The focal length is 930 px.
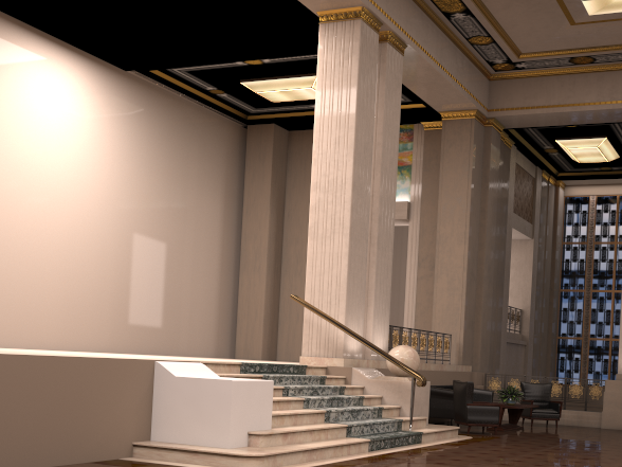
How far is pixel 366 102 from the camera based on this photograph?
576 inches

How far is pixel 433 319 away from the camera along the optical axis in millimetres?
19268

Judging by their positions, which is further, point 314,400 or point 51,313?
point 51,313

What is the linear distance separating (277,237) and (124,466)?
44.7 ft

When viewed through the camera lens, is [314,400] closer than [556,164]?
Yes

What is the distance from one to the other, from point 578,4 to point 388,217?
495 centimetres

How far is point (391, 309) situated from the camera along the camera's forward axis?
28.4m

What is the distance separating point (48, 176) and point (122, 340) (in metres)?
3.52

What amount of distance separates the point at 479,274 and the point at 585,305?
7.38 m

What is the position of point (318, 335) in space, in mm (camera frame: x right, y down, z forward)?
(119, 1531, 14025)

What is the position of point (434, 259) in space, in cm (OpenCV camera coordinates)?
(267, 57, 2021)

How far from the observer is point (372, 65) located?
14.9 m

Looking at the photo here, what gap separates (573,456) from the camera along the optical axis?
1140cm

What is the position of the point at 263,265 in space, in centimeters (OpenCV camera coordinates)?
(-106, 73, 2130)

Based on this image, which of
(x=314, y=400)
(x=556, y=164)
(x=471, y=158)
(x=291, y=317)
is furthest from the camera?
(x=556, y=164)

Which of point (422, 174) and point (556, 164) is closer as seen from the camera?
point (422, 174)

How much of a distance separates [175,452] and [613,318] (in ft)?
62.8

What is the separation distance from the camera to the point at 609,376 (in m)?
25.1

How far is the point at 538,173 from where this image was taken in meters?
24.5

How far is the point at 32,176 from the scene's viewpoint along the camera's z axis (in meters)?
16.2

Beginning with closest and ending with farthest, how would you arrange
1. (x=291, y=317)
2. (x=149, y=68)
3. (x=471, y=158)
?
1. (x=149, y=68)
2. (x=471, y=158)
3. (x=291, y=317)

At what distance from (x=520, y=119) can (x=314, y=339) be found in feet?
27.5

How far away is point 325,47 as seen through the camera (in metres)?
14.7
